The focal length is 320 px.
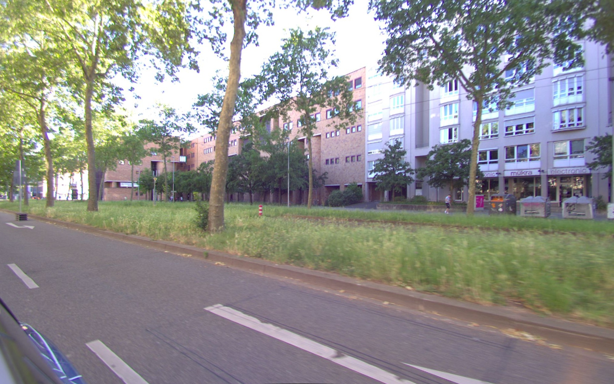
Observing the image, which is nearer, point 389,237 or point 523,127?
point 389,237

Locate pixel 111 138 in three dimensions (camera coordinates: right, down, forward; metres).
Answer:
(-28.01, -7.42, 46.77)

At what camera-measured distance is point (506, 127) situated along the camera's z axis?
32.8 meters

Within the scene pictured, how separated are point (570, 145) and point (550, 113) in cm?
329

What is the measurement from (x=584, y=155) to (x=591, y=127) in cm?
228

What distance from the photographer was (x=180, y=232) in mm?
10190

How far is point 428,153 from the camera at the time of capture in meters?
39.2

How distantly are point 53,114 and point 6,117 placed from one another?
3408mm

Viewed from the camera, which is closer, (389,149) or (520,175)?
(520,175)

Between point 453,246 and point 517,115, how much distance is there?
105ft

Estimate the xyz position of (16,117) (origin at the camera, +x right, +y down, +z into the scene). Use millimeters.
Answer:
(-24149, -5993, 26952)

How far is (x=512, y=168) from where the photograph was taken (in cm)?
3188

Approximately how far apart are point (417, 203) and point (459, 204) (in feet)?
13.1

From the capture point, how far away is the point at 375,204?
44235mm

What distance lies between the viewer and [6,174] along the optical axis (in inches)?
1526

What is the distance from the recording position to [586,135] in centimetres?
2725

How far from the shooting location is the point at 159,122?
39.9 metres

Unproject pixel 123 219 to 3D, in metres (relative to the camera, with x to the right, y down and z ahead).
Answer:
(-7.34, 1.14, 13.10)

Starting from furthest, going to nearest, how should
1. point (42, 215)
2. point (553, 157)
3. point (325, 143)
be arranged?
point (325, 143), point (553, 157), point (42, 215)

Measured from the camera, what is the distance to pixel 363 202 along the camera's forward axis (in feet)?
155

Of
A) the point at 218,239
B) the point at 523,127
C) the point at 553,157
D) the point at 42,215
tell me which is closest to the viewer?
the point at 218,239

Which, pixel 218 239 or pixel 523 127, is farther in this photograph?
pixel 523 127

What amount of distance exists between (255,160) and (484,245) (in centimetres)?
3721
